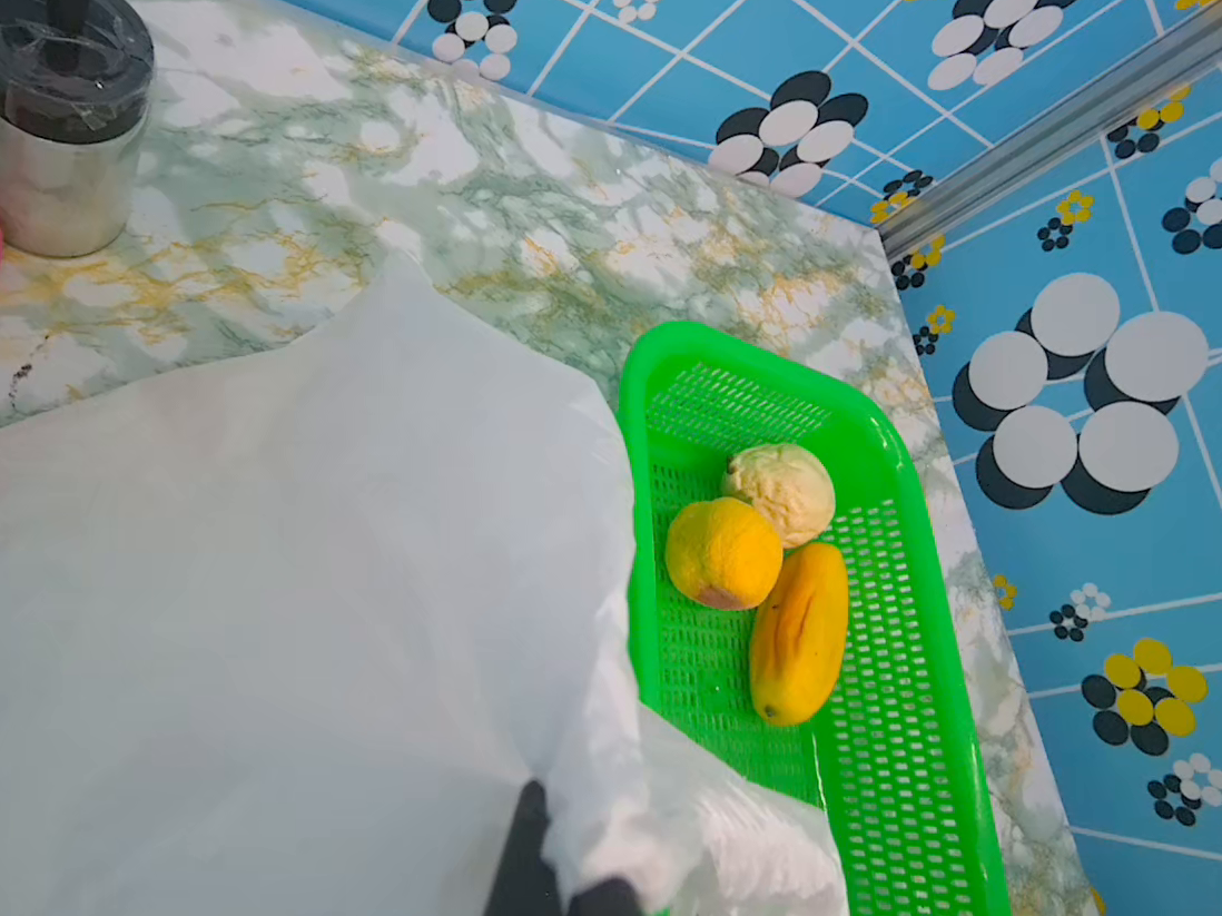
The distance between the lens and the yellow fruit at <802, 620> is 49.0 centimeters.
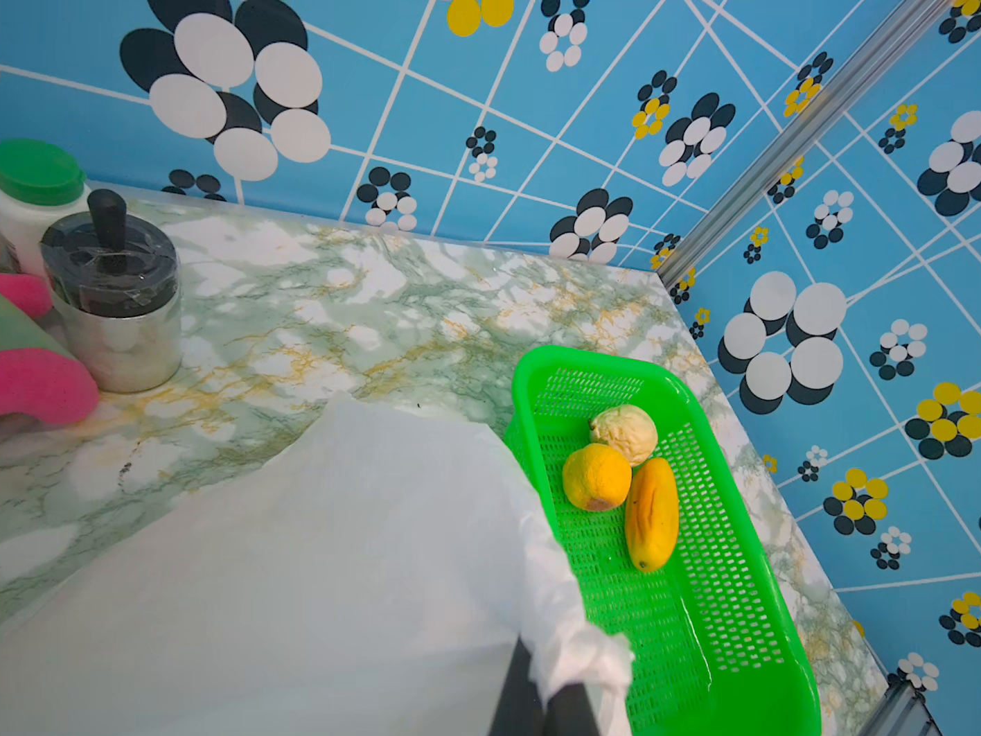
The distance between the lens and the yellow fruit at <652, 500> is 51.0 centimeters.
